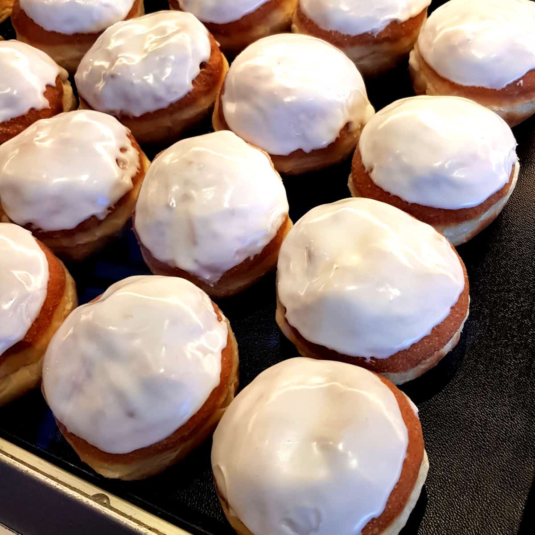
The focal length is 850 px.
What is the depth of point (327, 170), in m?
0.46
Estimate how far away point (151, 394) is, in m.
0.35
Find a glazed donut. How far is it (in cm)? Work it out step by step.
Location: (141, 375)
Edges: (81, 458), (201, 291)
Span in the image = √((201 - 81)² + (458 - 291)²) = 206 px
True span ≈ 8.7 cm
Depth = focal length × true span / span in the image = 850 × 8.7 / 206 = 35.9 cm
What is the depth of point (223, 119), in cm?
45.5
